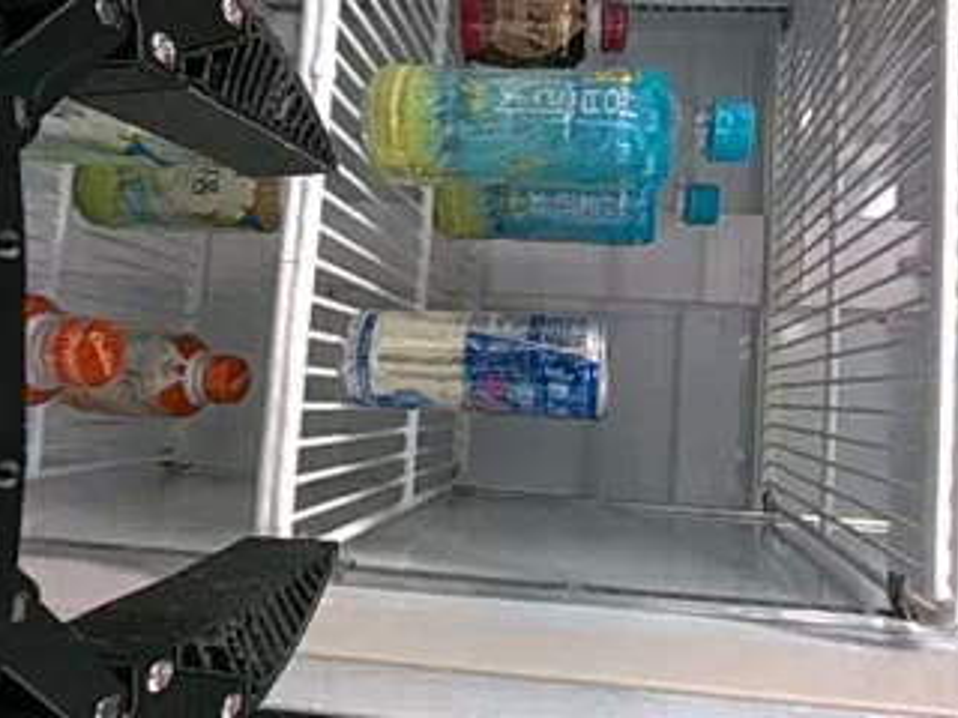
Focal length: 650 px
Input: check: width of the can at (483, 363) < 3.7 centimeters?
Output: nope
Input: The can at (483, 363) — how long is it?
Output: It's about 13.2 centimeters long.
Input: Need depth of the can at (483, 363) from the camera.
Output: 32.4 centimeters from the camera.
